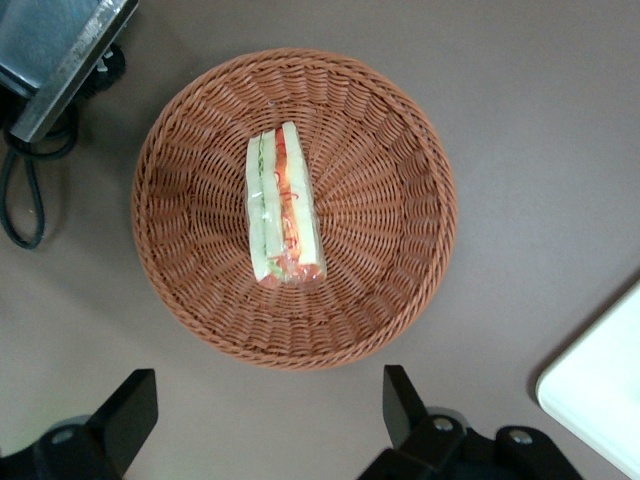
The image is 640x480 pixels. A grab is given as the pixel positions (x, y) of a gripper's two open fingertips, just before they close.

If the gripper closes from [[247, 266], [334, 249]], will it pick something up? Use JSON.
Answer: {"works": true}

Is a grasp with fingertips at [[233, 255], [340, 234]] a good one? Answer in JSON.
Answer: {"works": true}

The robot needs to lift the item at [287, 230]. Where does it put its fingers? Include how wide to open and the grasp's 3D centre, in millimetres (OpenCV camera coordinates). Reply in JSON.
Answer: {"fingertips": [[234, 253], [340, 234]], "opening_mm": 86, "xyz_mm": [-29, -1, 306]}

